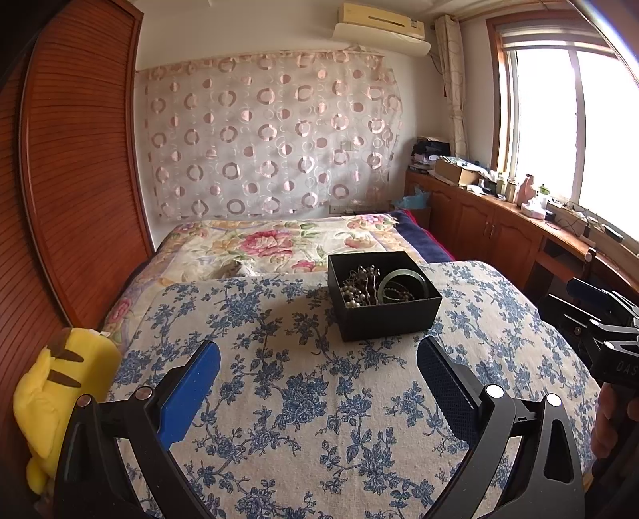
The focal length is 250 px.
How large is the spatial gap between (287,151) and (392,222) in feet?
3.59

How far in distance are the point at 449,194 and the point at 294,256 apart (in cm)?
132.8

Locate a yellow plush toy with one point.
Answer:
(60, 383)

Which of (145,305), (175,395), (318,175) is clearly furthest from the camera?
(318,175)

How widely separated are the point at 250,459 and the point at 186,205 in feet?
7.23

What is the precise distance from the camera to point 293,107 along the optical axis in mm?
1690

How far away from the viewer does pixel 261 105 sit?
162.9 centimetres

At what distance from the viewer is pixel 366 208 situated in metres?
2.22

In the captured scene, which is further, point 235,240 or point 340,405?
point 235,240

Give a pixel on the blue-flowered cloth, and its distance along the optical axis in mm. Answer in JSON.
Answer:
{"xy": [303, 399], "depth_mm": 229}

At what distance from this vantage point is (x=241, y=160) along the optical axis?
6.023ft

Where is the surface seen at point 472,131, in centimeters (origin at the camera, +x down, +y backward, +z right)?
(-124.0, -159.6, 135.3)

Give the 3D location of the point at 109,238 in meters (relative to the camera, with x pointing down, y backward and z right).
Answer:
(-0.142, -0.745, -0.882)

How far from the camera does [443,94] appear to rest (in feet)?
5.71

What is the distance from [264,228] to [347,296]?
3.612 ft

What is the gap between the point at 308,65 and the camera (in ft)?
4.93

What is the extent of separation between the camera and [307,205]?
216.1 cm

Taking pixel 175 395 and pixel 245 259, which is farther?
pixel 245 259

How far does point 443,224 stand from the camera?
1751mm
